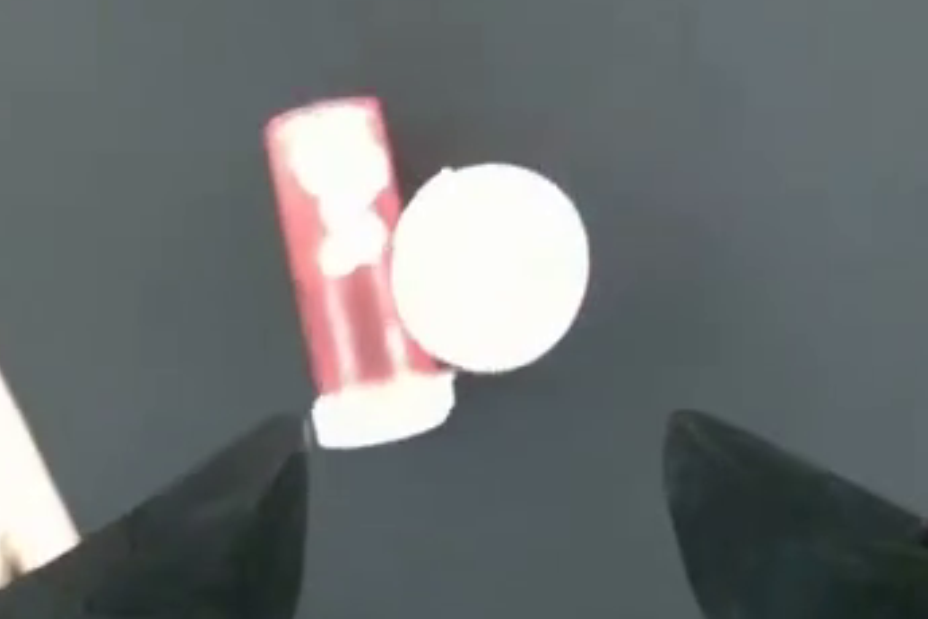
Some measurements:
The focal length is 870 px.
Relative to the hand, does the red bottle fall on the left or right? Format: JSON
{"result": "left"}
What distance is the red bottle from the camera at in m? A rough figure will do. Format: JSON
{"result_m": 0.16}
